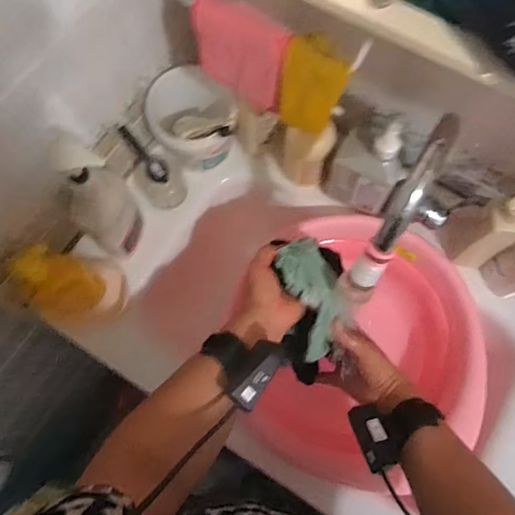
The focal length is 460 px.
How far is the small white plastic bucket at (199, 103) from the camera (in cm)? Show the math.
Endpoints: (191, 65), (191, 168)
True span ≈ 16.4 cm
Span in the image = 168 - 65 = 103 px
Distance from the camera = focal length * true span / span in the image = 460 * 16.4 / 103 = 73.2 cm
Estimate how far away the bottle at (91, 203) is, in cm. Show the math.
Endpoints: (51, 152), (138, 240)
True span ≈ 16.6 cm
Span in the image = sqrt((138 - 51)^2 + (240 - 152)^2) = 124 px
Distance from the camera = focal length * true span / span in the image = 460 * 16.6 / 124 = 61.6 cm
